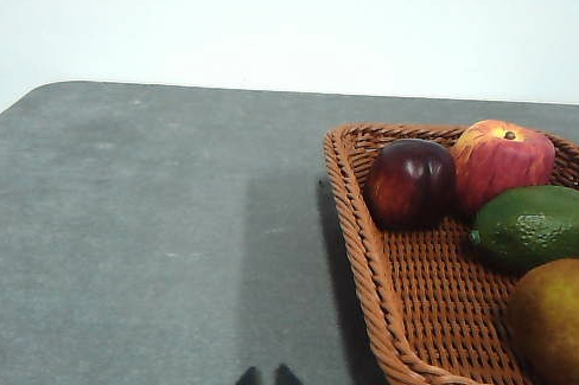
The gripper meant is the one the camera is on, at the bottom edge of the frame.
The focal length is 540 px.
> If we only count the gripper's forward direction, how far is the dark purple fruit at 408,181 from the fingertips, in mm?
About 252 millimeters, forward only.
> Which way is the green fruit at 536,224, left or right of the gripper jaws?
Looks like right.
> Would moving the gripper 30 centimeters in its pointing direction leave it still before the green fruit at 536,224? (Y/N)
N
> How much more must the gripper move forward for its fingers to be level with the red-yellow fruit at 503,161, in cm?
25.4 centimeters in the pointing direction.
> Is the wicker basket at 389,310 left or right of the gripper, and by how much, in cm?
Around 5.1 centimeters right.
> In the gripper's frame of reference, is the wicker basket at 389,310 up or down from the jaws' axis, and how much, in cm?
It's 3.3 centimeters down in the gripper's frame.
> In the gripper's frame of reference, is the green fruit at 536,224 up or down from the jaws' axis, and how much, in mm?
Move the gripper 26 millimeters down.
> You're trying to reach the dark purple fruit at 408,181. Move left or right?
Right.
